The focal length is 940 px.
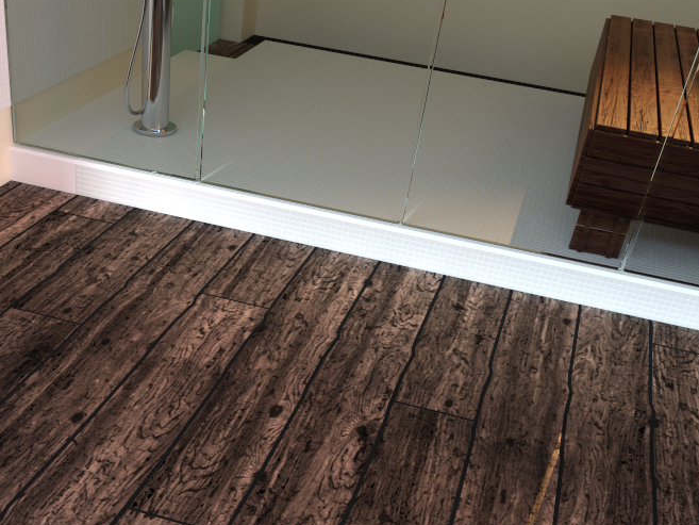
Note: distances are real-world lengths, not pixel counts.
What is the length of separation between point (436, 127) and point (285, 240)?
2.08 ft

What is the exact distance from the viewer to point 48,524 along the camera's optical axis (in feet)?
6.02

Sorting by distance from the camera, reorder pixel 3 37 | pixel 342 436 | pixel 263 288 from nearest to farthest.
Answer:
pixel 342 436 < pixel 263 288 < pixel 3 37

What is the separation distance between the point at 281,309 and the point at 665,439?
3.53 ft

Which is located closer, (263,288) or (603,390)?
(603,390)

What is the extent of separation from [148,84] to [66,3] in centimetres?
34

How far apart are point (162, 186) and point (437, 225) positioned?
91cm

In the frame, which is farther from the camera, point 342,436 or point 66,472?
point 342,436

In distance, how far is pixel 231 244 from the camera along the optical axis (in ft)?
9.84

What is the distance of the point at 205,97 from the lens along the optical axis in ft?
9.62

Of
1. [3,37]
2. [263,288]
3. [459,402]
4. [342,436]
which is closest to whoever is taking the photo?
[342,436]

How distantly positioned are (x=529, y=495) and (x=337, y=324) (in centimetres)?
78

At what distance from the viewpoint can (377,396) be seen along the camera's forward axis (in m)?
2.35

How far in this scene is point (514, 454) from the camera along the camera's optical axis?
2214 millimetres

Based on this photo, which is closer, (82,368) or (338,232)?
(82,368)

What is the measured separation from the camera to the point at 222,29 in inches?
111

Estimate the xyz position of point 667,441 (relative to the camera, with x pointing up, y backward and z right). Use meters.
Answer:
(-0.44, -2.33, 0.79)

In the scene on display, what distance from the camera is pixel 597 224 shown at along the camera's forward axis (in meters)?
2.80

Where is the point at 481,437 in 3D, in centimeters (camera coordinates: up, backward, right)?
(-42, -226, 32)

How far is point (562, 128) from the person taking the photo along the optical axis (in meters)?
2.69

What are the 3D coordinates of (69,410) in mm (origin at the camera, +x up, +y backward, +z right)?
(-342, -2152, -647)

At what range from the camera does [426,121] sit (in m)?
2.79

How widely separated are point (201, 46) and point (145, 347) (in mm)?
978
